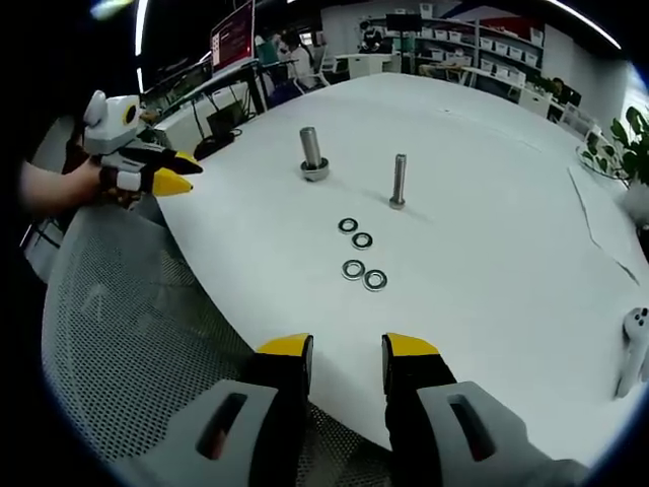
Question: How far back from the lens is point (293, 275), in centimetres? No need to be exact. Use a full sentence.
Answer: In this image, the depth of point (293, 275) is roughly 19 centimetres.

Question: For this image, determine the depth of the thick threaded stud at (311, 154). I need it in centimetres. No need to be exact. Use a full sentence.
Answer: The camera is separated from the thick threaded stud at (311, 154) by 25 centimetres.

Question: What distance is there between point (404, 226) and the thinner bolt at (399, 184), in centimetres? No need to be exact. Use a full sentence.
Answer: The thinner bolt at (399, 184) lies at a distance from point (404, 226) of about 4 centimetres.

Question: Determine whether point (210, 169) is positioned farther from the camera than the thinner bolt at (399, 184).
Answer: yes

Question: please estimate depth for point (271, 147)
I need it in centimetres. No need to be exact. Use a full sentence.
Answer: From the lens, point (271, 147) is about 36 centimetres away.

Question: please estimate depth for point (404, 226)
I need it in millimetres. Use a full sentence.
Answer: From where the picture was taken, point (404, 226) is about 205 millimetres away.

